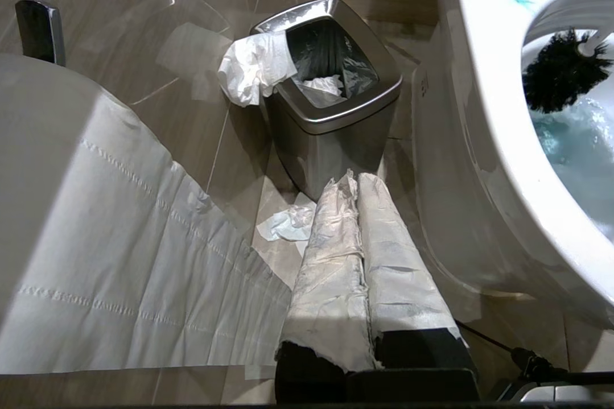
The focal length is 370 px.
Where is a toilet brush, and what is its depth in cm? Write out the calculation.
Location: (569, 66)
Edge pixels: (569, 28), (606, 78)
Span in the image = sqrt((606 - 569)^2 + (78 - 28)^2) = 62 px
Real span ≈ 8.1 cm
Distance from the camera = focal length * real span / span in the image = 370 * 8.1 / 62 = 48.3 cm
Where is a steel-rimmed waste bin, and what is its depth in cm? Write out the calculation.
Location: (329, 133)
Edge pixels: (267, 120), (395, 63)
Span in the image = sqrt((395 - 267)^2 + (120 - 63)^2) = 140 px
Real span ≈ 22.3 cm
Distance from the camera = focal length * real span / span in the image = 370 * 22.3 / 140 = 58.9 cm
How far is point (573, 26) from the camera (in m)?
0.475
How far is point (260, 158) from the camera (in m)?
0.807
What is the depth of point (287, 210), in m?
0.826
